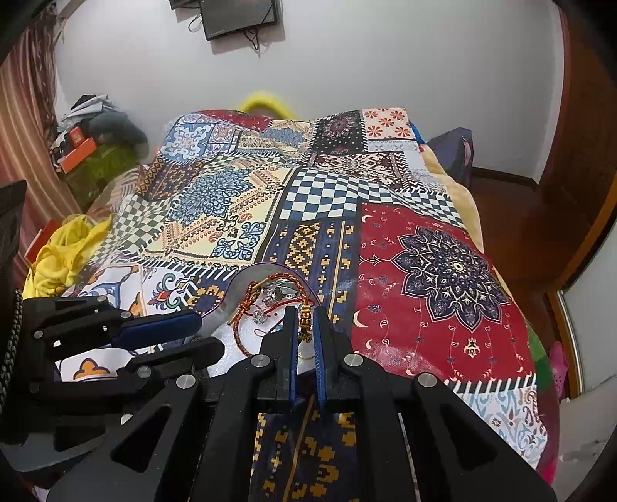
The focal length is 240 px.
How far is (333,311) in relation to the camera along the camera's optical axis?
0.570 ft

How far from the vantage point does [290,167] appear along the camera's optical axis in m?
0.338

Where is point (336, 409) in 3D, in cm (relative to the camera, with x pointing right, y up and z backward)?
(1.2, -5.2, -6.7)

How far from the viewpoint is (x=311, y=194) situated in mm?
281

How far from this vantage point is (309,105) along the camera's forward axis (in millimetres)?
1145

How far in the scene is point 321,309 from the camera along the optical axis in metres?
0.117

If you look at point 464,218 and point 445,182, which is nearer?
point 464,218

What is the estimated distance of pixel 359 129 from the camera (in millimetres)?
546

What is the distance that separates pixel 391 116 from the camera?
541 millimetres

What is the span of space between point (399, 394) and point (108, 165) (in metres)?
1.795

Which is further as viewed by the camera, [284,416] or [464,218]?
[464,218]

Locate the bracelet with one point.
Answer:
(305, 320)

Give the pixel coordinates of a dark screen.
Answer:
(239, 15)

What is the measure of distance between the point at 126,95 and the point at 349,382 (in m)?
1.916

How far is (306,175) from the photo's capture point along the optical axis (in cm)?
31.4

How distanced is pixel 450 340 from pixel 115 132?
186.4 centimetres

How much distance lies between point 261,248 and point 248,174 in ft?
0.487

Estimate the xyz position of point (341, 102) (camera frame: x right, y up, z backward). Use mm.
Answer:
(224, 840, -1109)

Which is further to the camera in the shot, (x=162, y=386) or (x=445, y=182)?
(x=445, y=182)
